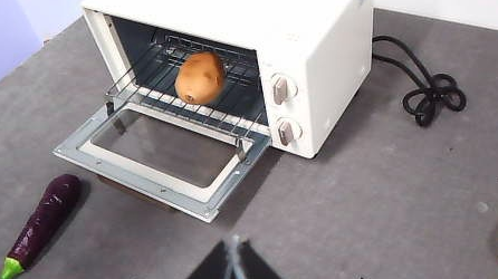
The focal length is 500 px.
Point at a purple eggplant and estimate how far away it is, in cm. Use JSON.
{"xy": [44, 221], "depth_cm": 69.0}
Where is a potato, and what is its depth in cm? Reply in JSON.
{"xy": [199, 77], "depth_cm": 67.6}
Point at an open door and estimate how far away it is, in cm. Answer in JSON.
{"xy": [161, 157], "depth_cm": 78.1}
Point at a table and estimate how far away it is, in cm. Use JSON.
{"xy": [373, 225], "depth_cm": 64.2}
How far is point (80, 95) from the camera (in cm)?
91.2
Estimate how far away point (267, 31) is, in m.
0.601
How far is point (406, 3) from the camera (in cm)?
91.3
